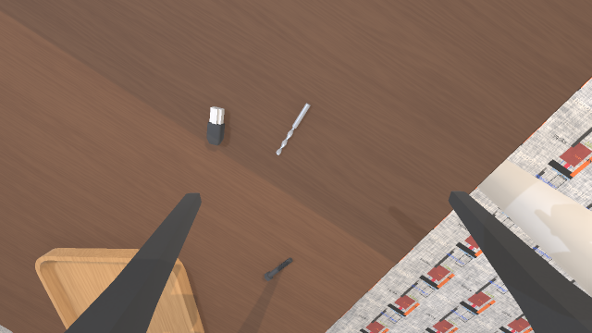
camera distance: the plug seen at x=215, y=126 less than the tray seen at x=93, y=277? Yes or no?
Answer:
yes
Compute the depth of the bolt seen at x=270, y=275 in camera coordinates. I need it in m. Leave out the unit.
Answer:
0.331
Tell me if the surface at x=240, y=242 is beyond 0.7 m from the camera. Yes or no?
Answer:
no
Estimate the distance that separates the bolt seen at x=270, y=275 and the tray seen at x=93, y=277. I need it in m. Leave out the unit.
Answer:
0.269
